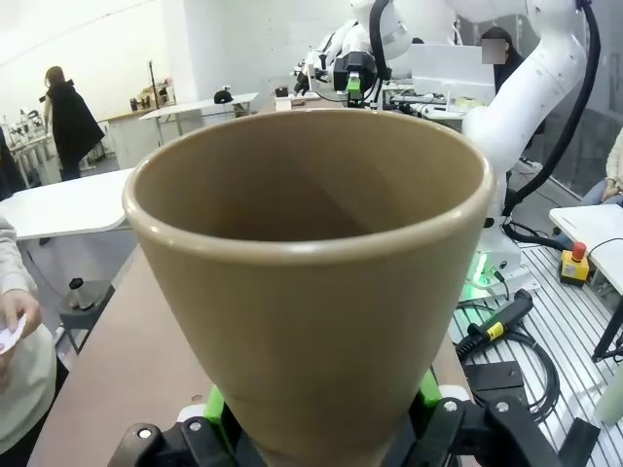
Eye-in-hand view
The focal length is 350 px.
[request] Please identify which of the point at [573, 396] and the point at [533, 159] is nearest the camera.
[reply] the point at [573, 396]
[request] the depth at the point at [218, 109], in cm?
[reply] 328.6 centimeters
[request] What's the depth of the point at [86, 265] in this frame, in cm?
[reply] 238.0 centimeters
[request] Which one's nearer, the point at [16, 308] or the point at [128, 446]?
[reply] the point at [128, 446]
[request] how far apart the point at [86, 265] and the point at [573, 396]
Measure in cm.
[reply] 294.9 centimeters
